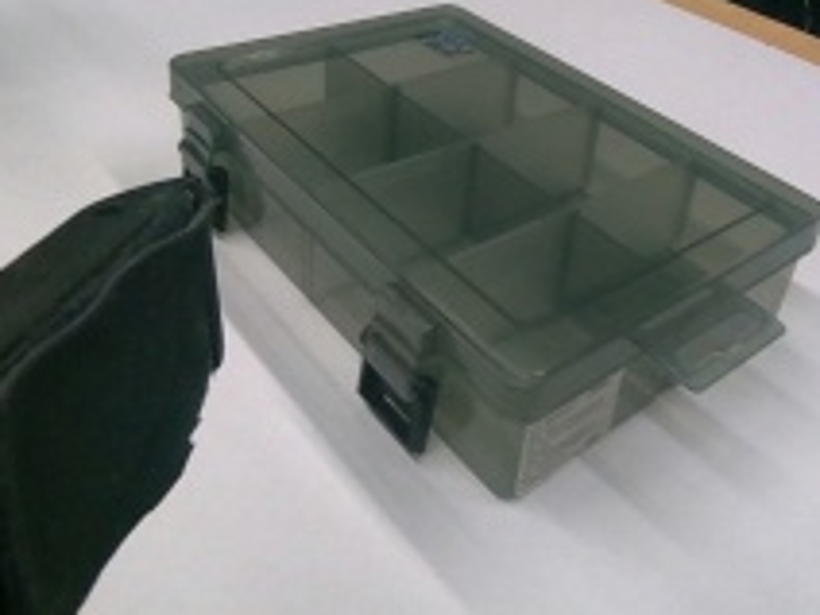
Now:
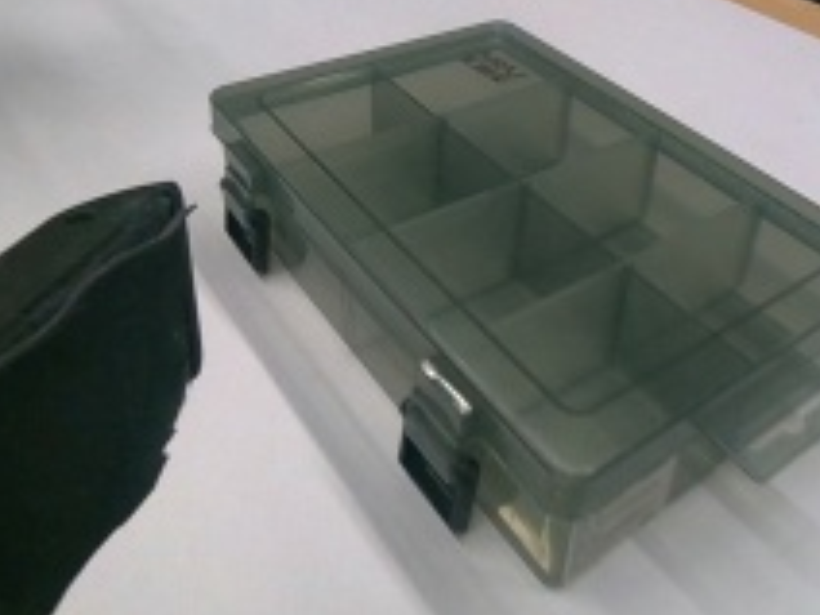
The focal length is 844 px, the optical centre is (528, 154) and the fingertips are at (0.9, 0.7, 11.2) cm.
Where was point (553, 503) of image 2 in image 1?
[507, 406]
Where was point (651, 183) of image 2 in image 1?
[594, 144]
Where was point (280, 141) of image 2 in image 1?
[241, 102]
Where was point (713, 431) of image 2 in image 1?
[654, 350]
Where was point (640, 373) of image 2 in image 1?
[587, 297]
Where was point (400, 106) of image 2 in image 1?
[354, 77]
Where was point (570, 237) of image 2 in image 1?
[519, 188]
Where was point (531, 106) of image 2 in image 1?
[480, 78]
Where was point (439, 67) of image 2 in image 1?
[391, 44]
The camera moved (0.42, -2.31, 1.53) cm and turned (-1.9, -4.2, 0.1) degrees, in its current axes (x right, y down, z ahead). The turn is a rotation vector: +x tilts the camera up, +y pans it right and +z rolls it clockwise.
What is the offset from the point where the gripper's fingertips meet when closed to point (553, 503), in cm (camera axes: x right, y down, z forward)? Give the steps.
In image 1: (507, 406)
Lens distortion: small
Corrected for the turn = (507, 406) rotated by (1.9, 4.2, -0.1) degrees = (569, 376)
Parallax in y = 376 - 503 = -127 px
Pixels from centre = 376 - 154 = 222 px
Depth = (focal length · move down - pixels from centre · move ahead) / parallax = (844 · (-2.31) - 222 · 1.53) / (-127) = (-1949.64 - 339.66) / (-127) = -2289.3 / (-127) = 18.0 cm
Right of the camera = (x - centre x) · depth / focal length = (553 - 528) · 18.0 / 844 = 0.5 cm
Down from the camera = (y - centre y) · depth / focal length = (503 - 154) · 18.0 / 844 = 7.4 cm
From the fingertips = (right, down, depth) - fingertips = (0.5, 7.4, 18.0) - (0.9, 0.7, 11.2) = (-0.4, 6.7, 6.8) cm
If I closed now, would that point be between the fingertips? no
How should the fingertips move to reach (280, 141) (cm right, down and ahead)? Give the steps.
In image 1: (241, 102)
Lens distortion: small
Corrected for the turn = (241, 102) rotated by (1.9, 4.2, -0.1) degrees = (308, 76)
Parallax in y = 76 - 141 = -65 px
Pixels from centre = 76 - 154 = -78 px
Depth = (focal length · move down - pixels from centre · move ahead) / parallax = (844 · (-2.31) - (-78) · 1.53) / (-65) = (-1949.64 - (-119.34)) / (-65) = -1830.3 / (-65) = 28.2 cm
Right of the camera = (x - centre x) · depth / focal length = (280 - 528) · 28.2 / 844 = -8.3 cm
Down from the camera = (y - centre y) · depth / focal length = (141 - 154) · 28.2 / 844 = -0.4 cm
From the fingertips = (right, down, depth) - fingertips = (-8.3, -0.4, 28.2) - (0.9, 0.7, 11.2) = (-9.2, -1.1, 17.0) cm
If I closed now, would that point be between the fingertips? no
